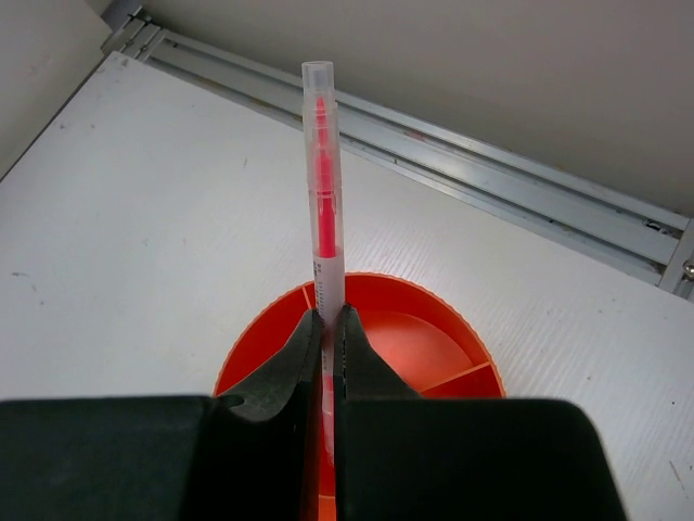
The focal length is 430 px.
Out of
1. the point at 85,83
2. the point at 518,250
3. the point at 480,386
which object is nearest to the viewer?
the point at 480,386

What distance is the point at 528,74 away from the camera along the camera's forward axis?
0.942ft

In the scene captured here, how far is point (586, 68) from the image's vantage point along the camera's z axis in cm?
25.8

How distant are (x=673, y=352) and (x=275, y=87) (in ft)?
1.32

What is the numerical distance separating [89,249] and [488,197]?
0.37m

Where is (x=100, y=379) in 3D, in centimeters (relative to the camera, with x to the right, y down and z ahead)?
(-20.8, 9.7, 35.5)

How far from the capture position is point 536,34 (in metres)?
0.26

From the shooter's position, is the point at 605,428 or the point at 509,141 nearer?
the point at 605,428

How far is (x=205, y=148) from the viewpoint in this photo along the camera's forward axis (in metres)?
0.42

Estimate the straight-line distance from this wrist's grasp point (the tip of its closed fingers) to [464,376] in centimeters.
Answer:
8.3

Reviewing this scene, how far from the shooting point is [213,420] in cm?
3.5

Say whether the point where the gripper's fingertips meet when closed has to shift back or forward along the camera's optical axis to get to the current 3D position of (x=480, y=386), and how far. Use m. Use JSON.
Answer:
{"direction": "forward", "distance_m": 0.051}

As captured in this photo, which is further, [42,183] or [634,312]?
[42,183]

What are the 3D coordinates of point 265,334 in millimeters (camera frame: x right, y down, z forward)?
(-46, 39, 233)

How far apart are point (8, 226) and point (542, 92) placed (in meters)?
0.53

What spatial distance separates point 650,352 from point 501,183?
159mm

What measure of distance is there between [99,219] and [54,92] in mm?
207

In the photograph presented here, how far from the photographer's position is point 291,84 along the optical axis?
0.43 metres

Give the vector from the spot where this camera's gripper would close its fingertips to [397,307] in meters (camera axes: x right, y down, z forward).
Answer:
(0.031, 0.004, 0.082)

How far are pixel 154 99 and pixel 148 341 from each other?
0.881 ft

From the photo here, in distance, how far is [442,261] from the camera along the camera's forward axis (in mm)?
317

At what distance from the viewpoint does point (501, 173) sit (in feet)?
1.15

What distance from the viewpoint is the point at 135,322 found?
36.6cm

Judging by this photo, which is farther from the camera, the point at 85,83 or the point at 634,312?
the point at 85,83

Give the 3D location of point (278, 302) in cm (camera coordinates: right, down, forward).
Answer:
(-3.8, 2.1, 23.4)

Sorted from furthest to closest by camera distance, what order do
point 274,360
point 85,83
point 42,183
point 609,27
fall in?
point 85,83
point 42,183
point 609,27
point 274,360

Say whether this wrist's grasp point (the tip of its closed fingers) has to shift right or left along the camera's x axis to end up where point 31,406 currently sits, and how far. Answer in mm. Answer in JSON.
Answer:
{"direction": "left", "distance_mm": 20}
